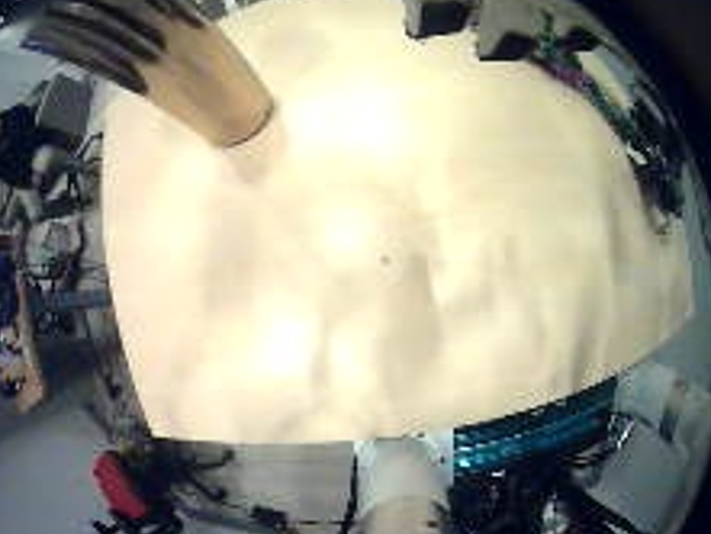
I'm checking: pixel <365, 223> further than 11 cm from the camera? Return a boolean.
true

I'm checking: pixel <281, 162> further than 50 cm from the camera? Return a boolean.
false

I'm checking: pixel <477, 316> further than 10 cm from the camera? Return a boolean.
true

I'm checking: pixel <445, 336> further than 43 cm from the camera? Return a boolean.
false

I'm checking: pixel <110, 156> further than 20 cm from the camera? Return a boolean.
true

